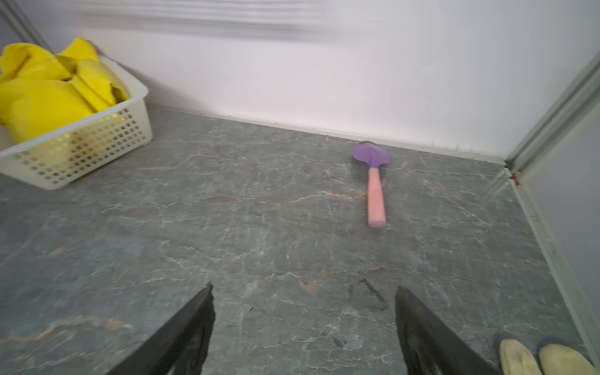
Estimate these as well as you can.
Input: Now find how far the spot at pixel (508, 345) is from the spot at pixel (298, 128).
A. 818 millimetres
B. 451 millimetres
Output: B
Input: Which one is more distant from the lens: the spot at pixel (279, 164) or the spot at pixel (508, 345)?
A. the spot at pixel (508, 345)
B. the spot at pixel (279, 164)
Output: B
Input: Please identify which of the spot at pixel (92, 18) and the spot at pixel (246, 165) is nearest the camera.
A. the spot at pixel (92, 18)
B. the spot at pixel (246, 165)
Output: B
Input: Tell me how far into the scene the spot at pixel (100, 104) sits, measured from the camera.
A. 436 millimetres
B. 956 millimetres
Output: A
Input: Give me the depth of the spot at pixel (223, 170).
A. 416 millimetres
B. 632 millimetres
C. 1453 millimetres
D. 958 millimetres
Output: A
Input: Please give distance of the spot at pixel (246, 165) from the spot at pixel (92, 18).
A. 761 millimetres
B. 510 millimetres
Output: B
